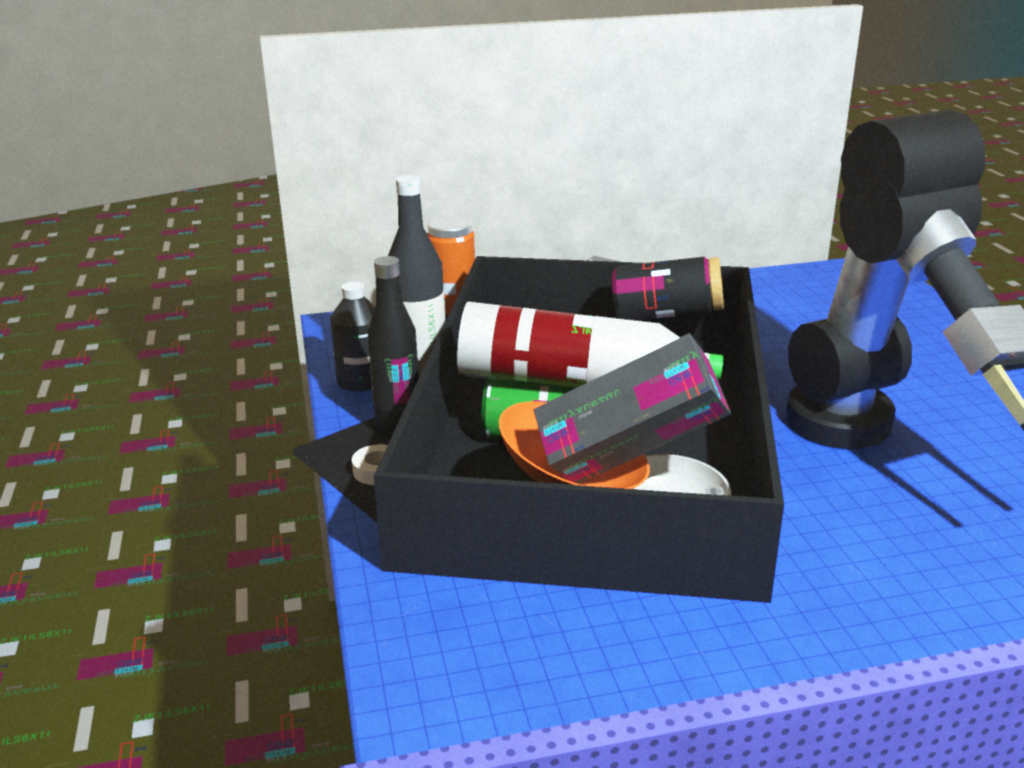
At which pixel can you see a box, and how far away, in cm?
[631, 410], 106.5 cm

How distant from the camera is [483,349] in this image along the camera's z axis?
1233 mm

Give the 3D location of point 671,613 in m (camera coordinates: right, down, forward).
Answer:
(0.158, 0.227, 1.034)

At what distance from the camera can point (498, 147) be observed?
1.83m

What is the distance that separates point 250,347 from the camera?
3281mm

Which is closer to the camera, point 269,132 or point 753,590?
point 753,590

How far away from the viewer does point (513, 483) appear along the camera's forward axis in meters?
1.03

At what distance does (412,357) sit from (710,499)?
0.45 m

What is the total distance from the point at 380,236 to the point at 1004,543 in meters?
1.14

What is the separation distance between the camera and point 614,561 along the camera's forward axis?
1.05 meters

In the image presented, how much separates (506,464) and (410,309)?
24.1cm

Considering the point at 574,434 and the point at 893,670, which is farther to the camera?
the point at 574,434

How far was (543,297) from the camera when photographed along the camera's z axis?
1570mm

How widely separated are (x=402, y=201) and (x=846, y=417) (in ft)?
2.01

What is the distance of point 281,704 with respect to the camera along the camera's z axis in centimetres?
195.0

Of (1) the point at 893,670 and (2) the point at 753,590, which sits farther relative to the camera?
(2) the point at 753,590

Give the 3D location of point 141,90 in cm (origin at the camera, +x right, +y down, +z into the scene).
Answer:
(-157.2, -124.6, 443.3)

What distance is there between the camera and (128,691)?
6.510ft
